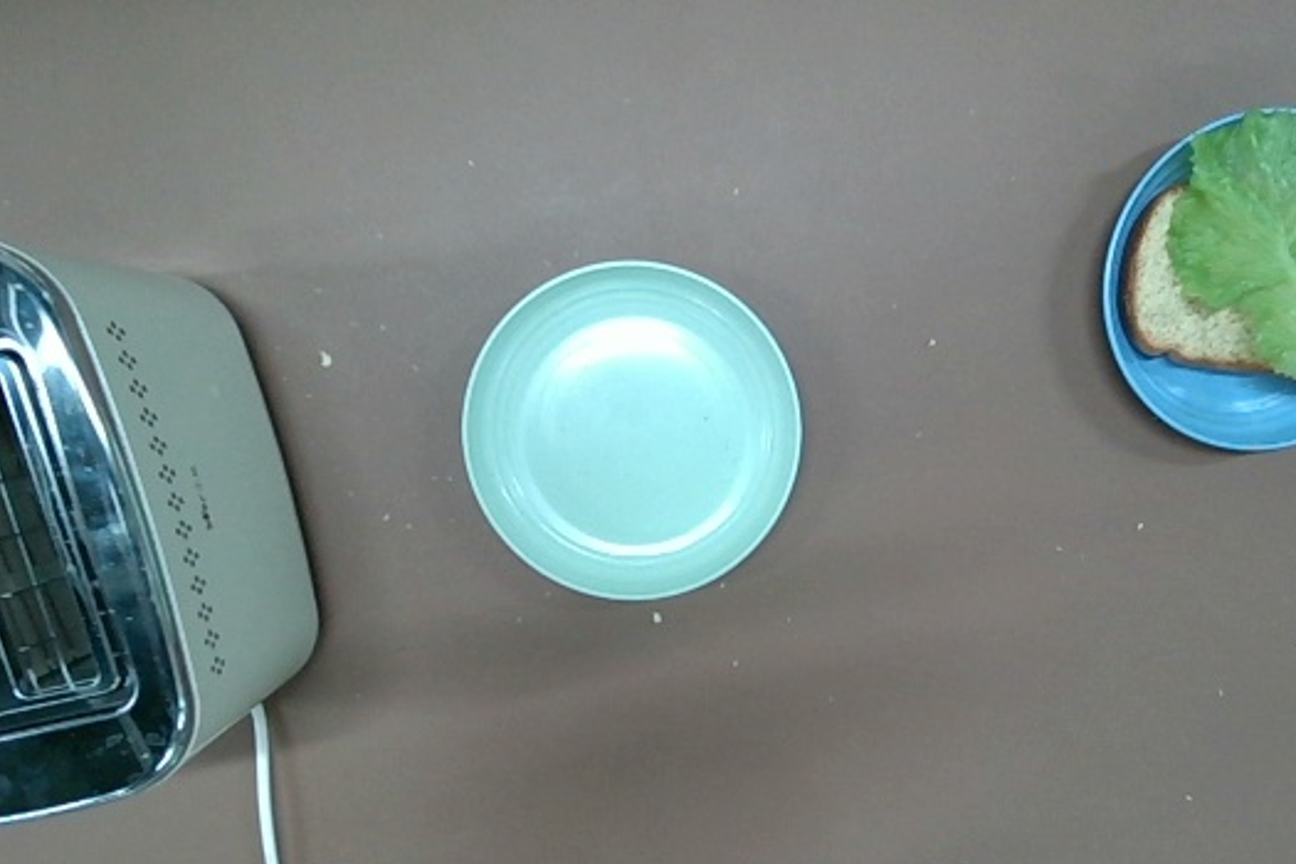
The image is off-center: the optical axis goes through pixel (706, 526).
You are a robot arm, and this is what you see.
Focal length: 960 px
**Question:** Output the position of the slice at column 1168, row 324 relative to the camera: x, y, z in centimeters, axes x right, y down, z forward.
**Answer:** (27.4, -12.0, 56.4)

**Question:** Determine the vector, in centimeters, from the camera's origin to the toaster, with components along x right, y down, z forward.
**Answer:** (-25.3, 3.0, 40.5)

